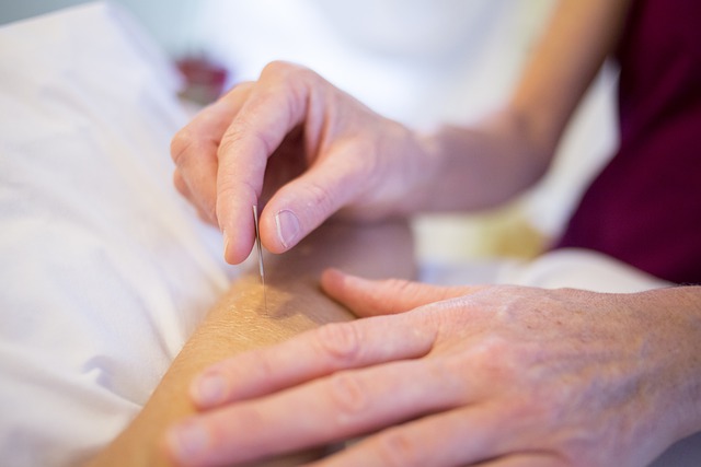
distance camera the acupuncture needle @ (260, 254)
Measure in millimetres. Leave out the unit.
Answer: 295
